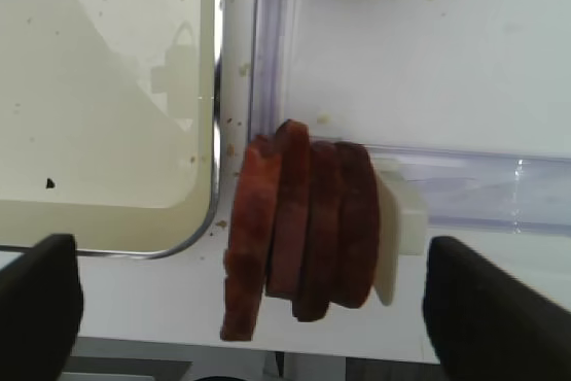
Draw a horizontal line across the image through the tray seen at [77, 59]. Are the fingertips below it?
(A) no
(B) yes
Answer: B
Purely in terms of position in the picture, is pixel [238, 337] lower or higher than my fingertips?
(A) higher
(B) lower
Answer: B
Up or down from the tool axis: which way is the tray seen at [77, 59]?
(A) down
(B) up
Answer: B
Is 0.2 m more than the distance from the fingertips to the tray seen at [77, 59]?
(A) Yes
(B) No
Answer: A
